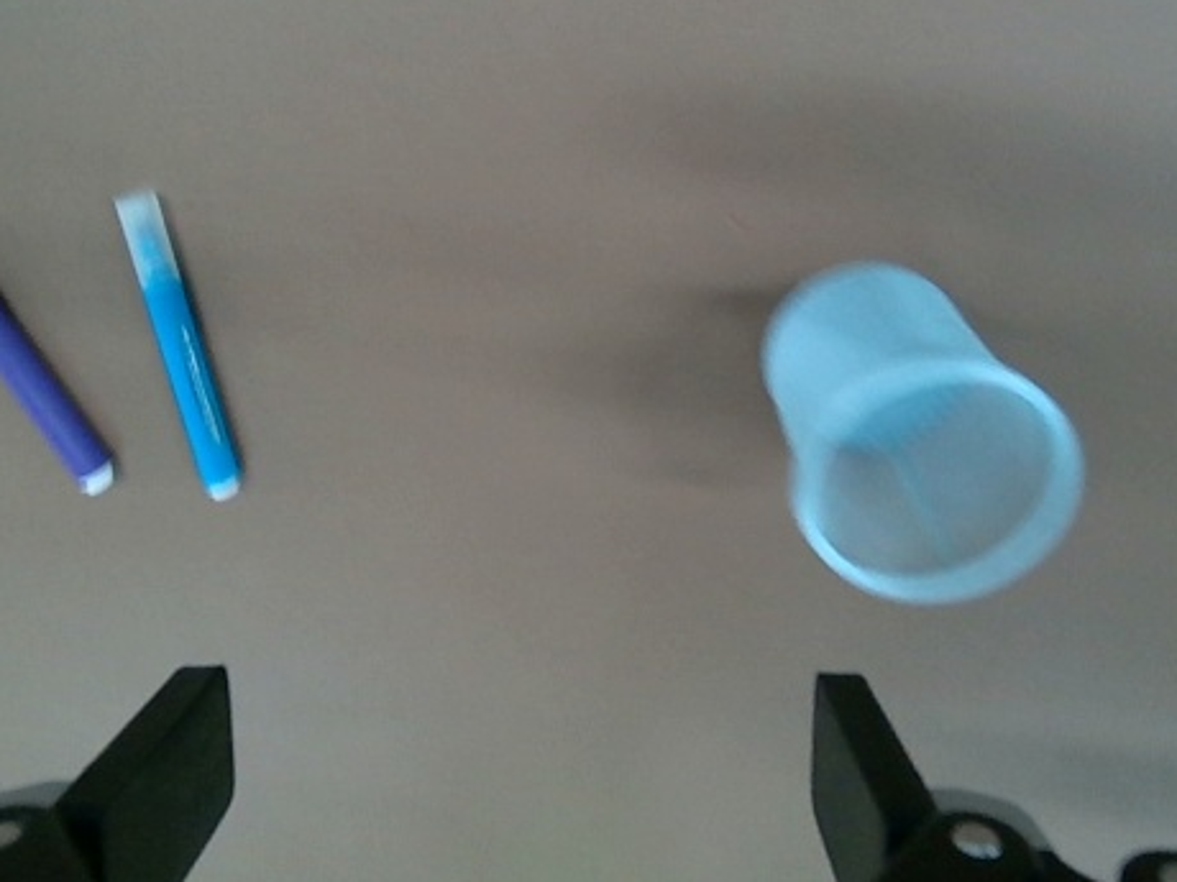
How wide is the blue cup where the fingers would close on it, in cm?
8.3 cm
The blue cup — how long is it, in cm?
It's about 13.0 cm long.
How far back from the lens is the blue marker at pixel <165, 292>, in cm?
The camera is 39.0 cm from the blue marker at pixel <165, 292>.
